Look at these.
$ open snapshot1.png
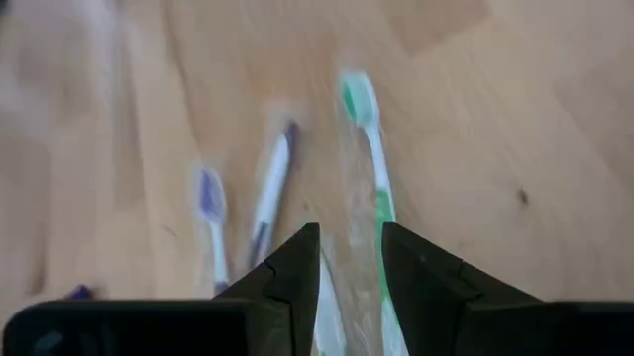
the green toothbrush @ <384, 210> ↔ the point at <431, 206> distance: 0.021 m.
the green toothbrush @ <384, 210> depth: 0.155 m.
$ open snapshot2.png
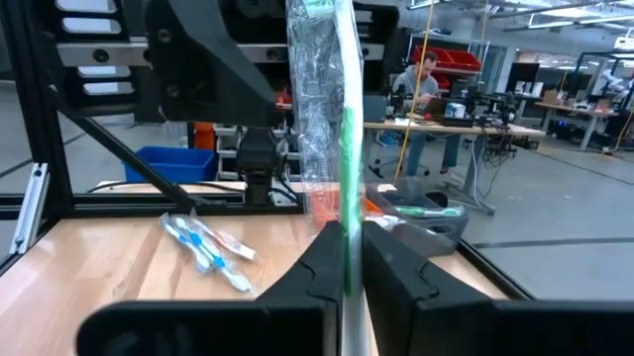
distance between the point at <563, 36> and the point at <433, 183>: 3.825 m.
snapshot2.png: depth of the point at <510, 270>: 2.071 m.
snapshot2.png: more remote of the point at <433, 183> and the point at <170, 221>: The point at <433, 183>.
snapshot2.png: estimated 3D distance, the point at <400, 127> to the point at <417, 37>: 3.356 m.
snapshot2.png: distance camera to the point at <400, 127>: 2.323 m.
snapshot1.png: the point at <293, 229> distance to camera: 0.168 m.
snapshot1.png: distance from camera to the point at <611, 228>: 0.122 m.
